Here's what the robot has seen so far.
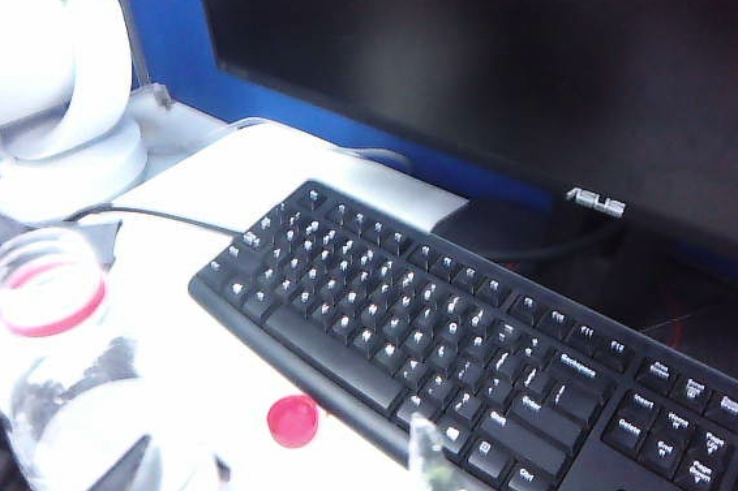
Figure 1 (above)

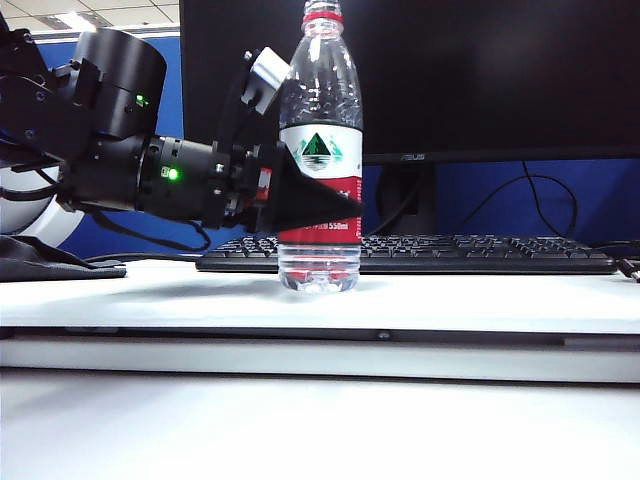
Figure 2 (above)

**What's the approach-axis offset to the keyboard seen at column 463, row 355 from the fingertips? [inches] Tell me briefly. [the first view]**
Around 8.5 inches to go.

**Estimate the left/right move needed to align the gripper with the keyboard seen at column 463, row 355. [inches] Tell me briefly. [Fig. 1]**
3.3 inches right, approximately.

